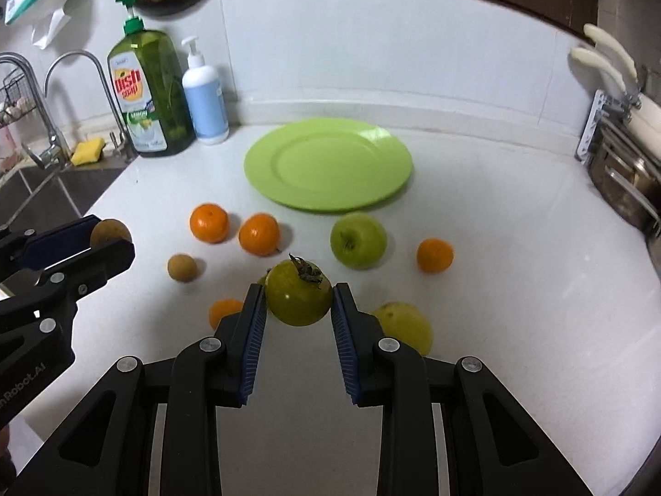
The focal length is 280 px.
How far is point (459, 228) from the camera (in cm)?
27.6
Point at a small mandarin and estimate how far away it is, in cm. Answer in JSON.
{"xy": [434, 254], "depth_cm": 22.7}
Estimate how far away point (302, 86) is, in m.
0.452
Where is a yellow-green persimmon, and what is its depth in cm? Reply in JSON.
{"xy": [299, 298], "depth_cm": 10.8}
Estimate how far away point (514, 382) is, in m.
0.147
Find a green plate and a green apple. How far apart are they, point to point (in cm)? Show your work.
Green plate: pixel (327, 164), depth ≈ 37.4 cm
Green apple: pixel (357, 240), depth ≈ 22.8 cm
Offset across the image ≈ 9.0 cm
Depth offset = 37.4 − 22.8 = 14.6 cm
Distance = √(offset across the image² + depth offset²) = √(9.0² + 14.6²) = 17.2 cm
